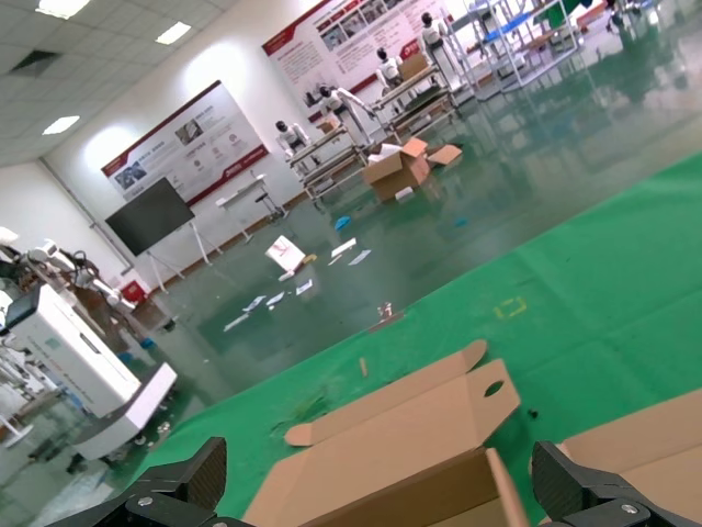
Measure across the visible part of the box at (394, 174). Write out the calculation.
True span ≈ 63.4 cm
Edge pixels: (373, 188), (425, 155)
Apparent span = √((425 - 373)² + (188 - 155)²) = 62 px
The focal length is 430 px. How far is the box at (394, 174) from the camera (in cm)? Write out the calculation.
Distance from the camera = focal length × true span / apparent span = 430 × 63.4 / 62 = 439.7 cm
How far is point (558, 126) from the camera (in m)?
3.795
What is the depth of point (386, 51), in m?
6.833
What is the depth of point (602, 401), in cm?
39.2
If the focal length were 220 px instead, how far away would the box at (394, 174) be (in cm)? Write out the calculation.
Distance from the camera = focal length × true span / apparent span = 220 × 63.4 / 62 = 225.0 cm
